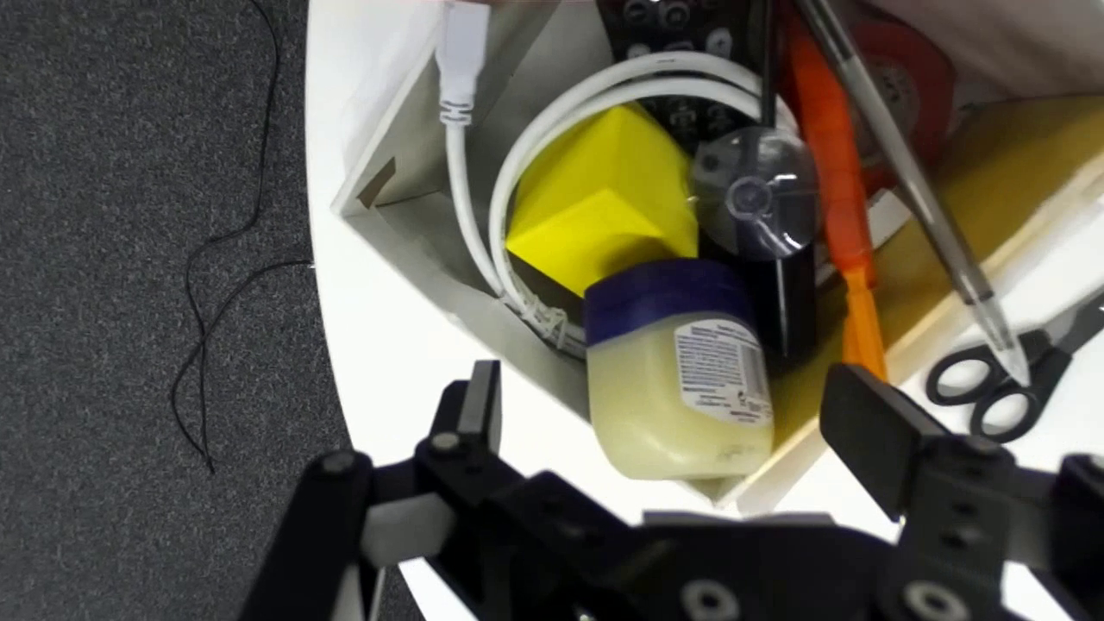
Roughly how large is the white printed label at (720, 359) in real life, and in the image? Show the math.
True span: about 3.1 cm
Edge pixels: (715, 319), (729, 420)
Span in the image = sqrt((729 - 715)^2 + (420 - 319)^2) = 102 px
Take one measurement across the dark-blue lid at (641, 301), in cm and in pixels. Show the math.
True span: about 5.3 cm
Edge pixels: (584, 307), (744, 291)
Span in the image = sqrt((744 - 584)^2 + (307 - 291)^2) = 161 px
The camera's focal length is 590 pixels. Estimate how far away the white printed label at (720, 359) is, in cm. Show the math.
Depth = focal length * true span / span in the image = 590 * 3.1 / 102 = 17.9 cm
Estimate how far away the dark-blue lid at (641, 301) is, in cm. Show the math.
Depth = focal length * true span / span in the image = 590 * 5.3 / 161 = 19.4 cm
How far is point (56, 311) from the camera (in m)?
1.316
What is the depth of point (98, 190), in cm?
120.4
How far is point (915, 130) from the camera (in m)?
0.233
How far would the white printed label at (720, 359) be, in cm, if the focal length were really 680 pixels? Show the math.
Depth = focal length * true span / span in the image = 680 * 3.1 / 102 = 20.7 cm
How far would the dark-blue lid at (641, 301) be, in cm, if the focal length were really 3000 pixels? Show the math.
Depth = focal length * true span / span in the image = 3000 * 5.3 / 161 = 98.8 cm
